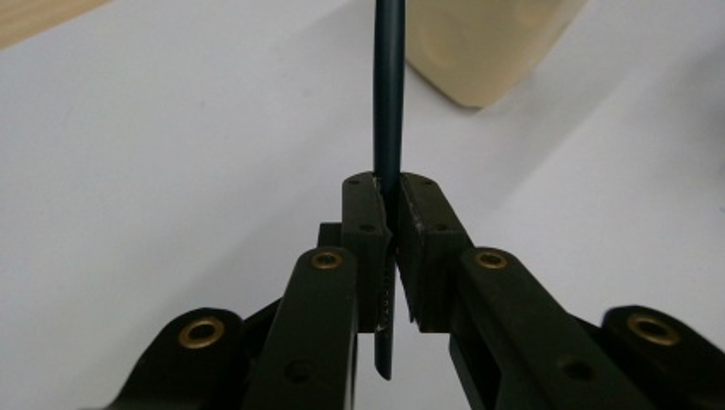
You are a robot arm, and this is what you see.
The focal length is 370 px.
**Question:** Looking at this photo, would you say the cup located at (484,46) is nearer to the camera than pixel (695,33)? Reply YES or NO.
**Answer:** YES

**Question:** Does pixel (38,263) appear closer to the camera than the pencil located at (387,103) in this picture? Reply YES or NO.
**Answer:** NO

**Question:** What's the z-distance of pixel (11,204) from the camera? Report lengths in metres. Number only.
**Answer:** 0.194

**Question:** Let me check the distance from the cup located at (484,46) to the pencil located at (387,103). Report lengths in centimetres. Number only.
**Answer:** 13.2

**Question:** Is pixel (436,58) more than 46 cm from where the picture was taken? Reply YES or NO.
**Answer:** NO

